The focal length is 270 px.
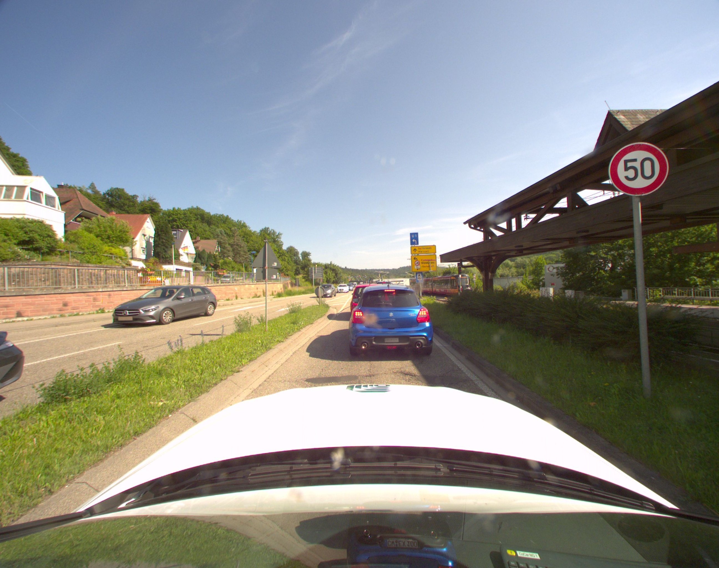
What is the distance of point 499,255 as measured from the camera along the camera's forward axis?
11.9m

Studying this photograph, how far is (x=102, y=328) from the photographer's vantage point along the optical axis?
33.0ft

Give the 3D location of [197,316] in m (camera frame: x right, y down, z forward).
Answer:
(-8.38, 1.69, 13.53)

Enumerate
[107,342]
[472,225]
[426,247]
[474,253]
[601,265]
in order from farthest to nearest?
1. [601,265]
2. [426,247]
3. [472,225]
4. [474,253]
5. [107,342]

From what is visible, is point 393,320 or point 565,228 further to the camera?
point 565,228

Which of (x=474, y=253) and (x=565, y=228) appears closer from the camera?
(x=565, y=228)

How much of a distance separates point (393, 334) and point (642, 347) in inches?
150

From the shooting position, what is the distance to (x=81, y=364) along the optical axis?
5.42 metres

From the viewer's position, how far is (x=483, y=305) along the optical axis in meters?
8.67

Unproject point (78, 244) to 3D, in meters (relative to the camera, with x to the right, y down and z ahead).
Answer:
(-22.07, -2.89, 20.74)

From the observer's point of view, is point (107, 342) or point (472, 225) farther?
point (472, 225)

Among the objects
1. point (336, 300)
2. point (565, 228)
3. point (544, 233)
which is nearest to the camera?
point (565, 228)

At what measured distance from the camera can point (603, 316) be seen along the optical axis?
4.68m

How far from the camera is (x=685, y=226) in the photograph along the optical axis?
20.8 feet

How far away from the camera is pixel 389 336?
5276 mm

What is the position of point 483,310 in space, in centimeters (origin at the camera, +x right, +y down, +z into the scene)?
(387, 91, 872)

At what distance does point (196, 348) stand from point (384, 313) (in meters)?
3.99

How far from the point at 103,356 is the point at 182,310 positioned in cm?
597

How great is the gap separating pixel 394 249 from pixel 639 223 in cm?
1385

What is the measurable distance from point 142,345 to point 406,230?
633 inches

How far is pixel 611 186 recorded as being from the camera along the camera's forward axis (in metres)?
3.11

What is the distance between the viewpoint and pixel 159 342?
24.1ft

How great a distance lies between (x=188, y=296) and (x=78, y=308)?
6588 mm
